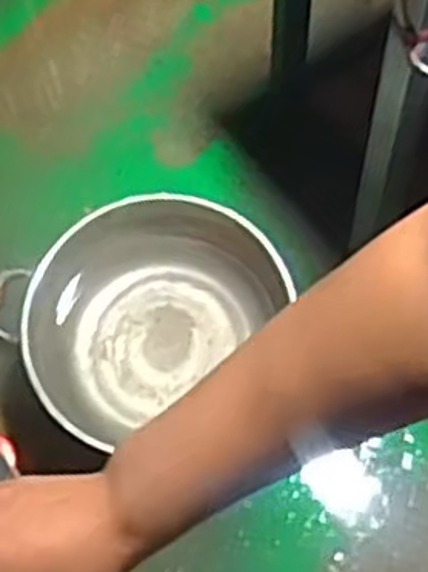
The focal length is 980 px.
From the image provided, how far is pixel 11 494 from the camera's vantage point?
1.672 feet

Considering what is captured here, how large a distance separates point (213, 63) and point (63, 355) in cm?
57.7

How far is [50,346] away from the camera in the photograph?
1238 millimetres

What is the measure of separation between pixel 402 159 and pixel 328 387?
744 millimetres

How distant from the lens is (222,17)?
159.5 cm

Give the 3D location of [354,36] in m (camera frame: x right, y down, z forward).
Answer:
(0.236, -0.415, 1.595)

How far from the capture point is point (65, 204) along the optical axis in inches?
57.41

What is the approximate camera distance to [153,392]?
1.28m

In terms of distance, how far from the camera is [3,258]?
1.44 metres

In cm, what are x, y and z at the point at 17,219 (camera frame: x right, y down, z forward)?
(-29.1, -9.9, 145.4)

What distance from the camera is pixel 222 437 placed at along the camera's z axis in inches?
17.63

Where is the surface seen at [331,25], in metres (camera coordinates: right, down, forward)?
(0.195, -0.429, 1.577)

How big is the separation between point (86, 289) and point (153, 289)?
9.2 centimetres

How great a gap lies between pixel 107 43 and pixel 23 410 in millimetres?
620

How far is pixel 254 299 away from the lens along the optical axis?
4.260 ft

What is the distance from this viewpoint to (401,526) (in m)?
1.30

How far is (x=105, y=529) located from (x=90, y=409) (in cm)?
73.7
